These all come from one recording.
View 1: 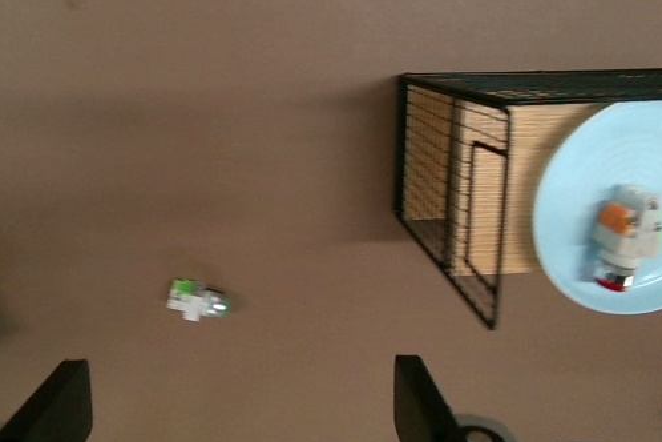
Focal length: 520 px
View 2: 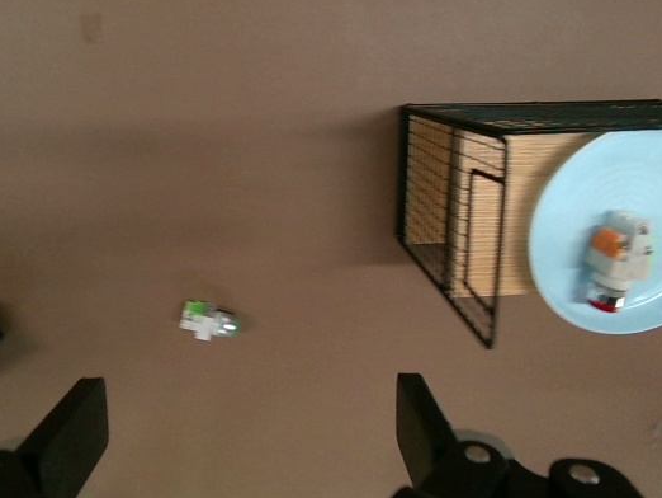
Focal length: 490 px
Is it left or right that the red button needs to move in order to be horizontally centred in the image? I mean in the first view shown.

left

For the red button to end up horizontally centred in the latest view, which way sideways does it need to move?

left

